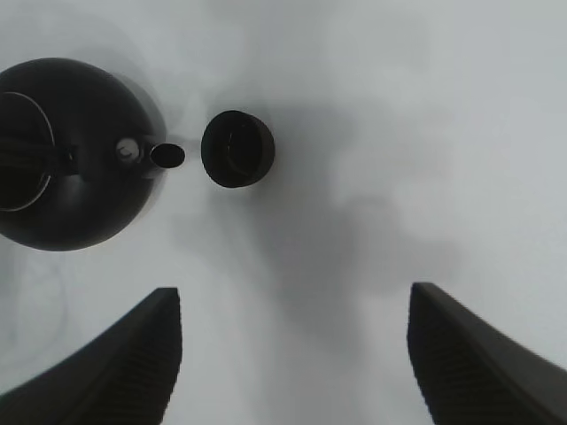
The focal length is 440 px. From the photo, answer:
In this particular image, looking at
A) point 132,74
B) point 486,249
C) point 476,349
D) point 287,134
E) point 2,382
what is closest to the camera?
point 476,349

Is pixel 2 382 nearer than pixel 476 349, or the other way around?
pixel 476 349

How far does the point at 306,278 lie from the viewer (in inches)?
11.82

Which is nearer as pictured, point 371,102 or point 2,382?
point 371,102

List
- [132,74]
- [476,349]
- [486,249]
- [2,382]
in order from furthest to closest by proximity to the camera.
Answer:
[2,382], [132,74], [486,249], [476,349]

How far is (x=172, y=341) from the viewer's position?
4.37 inches

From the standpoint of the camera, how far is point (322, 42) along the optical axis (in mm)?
290

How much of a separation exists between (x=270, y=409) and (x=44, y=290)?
24.9cm

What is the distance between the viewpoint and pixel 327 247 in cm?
29.3

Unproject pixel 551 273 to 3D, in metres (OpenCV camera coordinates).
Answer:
(0.140, 0.040, 0.235)

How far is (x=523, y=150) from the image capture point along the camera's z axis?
0.786 feet

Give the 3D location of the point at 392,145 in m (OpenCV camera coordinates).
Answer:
(0.066, -0.032, 0.271)

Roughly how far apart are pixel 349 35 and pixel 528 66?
4.09 inches

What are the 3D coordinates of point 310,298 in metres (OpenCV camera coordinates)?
(0.018, 0.069, 0.300)

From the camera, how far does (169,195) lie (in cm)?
35.2

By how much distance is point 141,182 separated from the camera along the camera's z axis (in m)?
0.296

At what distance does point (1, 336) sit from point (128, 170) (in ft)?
1.015

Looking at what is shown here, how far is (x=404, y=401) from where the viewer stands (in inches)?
10.73

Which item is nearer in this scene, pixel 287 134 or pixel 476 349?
pixel 476 349

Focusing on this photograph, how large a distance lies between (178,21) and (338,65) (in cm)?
13.6

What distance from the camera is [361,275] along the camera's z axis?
0.282 meters

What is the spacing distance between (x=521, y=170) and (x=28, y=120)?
0.272m

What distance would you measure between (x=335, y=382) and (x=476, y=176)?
0.159 m
